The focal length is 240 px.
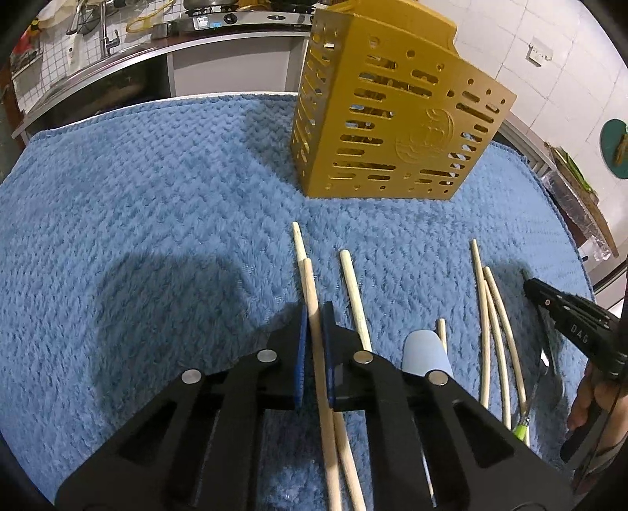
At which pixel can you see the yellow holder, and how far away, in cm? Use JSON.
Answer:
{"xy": [392, 117], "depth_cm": 12.5}

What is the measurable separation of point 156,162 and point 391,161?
191mm

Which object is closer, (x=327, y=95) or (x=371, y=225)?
(x=327, y=95)

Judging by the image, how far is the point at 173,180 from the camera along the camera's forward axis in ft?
0.522

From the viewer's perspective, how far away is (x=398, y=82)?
0.341 feet

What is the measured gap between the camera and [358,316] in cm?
12.9

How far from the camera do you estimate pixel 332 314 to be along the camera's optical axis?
4.47 inches

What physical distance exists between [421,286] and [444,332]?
0.035 metres

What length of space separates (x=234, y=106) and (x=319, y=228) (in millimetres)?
192

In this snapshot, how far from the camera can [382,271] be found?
0.498ft

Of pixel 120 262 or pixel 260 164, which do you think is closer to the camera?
pixel 120 262

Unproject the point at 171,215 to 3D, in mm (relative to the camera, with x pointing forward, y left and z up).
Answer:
(144, 97, 24)

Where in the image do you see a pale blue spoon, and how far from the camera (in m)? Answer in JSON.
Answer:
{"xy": [425, 349], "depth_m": 0.123}

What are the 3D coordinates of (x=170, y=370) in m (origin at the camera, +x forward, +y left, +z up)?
(0.097, 0.073, -0.061)

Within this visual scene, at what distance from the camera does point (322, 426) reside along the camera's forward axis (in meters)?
0.095

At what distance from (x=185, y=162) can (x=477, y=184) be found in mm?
323

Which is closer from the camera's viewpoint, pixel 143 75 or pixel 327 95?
pixel 327 95

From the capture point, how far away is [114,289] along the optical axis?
0.358 ft

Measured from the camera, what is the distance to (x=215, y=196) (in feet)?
0.521

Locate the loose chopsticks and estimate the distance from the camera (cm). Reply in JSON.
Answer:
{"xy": [484, 314], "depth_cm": 14.5}
